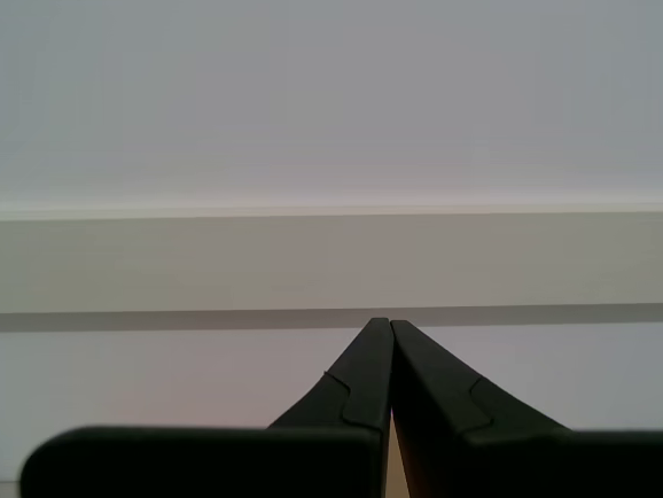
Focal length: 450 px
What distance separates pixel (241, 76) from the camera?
16.1 inches
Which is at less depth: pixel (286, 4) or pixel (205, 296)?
Pixel (286, 4)
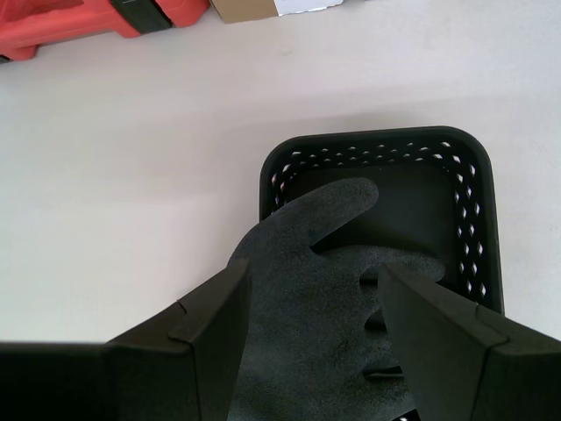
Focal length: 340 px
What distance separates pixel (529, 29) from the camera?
9.7 inches
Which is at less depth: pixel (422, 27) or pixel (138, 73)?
Pixel (422, 27)
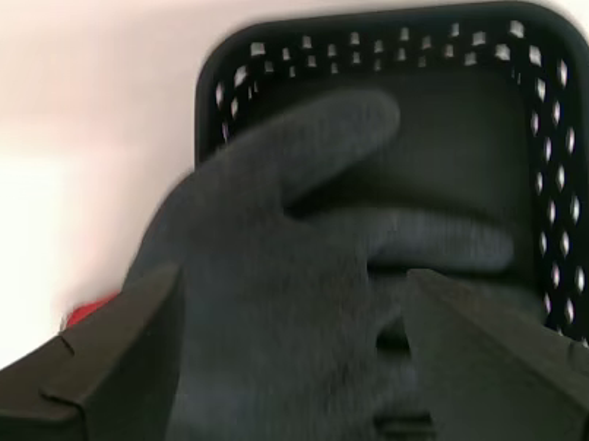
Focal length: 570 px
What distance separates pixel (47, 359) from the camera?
2.6 inches
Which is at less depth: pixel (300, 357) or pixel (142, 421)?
Pixel (142, 421)
